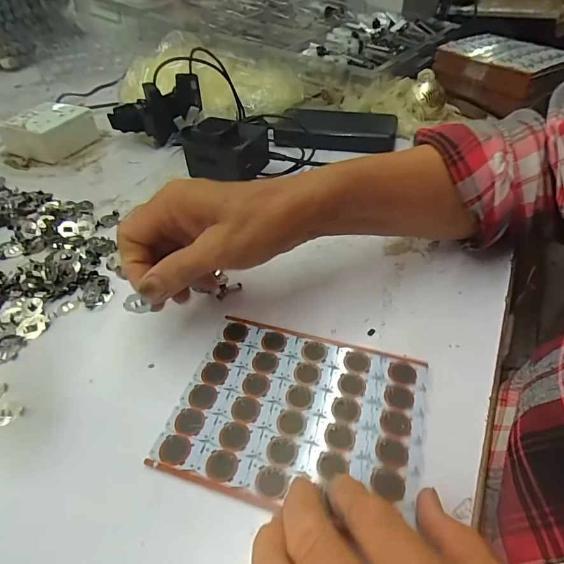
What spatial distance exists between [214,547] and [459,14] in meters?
1.327

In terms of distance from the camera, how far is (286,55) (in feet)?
1.799

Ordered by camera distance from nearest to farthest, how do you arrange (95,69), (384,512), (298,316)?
(384,512)
(298,316)
(95,69)

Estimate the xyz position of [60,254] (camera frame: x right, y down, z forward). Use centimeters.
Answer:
(-19.6, -2.5, 34.8)

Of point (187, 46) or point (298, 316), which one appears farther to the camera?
point (187, 46)

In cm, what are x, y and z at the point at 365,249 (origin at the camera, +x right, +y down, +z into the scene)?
(7.6, -3.0, 35.8)

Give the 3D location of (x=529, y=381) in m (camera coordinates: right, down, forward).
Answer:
(0.147, 0.059, 0.233)

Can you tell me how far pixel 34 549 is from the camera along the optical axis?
7.84 inches

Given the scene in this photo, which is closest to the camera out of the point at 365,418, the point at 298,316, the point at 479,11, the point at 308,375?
the point at 365,418

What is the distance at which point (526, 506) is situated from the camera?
8.24 inches

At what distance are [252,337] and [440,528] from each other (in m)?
0.160

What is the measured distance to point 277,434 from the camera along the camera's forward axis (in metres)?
0.236

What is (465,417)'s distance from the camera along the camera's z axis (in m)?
0.241

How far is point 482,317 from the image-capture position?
298 millimetres

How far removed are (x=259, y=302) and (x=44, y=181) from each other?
335 millimetres

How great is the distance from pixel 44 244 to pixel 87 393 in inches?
7.39

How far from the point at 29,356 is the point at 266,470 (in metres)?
0.193

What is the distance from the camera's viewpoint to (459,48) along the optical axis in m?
0.548

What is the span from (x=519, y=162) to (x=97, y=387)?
343mm

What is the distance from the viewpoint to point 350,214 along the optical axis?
277mm

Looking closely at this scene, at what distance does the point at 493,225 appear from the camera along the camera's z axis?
0.985 ft

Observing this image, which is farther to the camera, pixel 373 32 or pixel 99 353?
pixel 373 32

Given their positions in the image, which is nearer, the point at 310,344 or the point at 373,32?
the point at 310,344
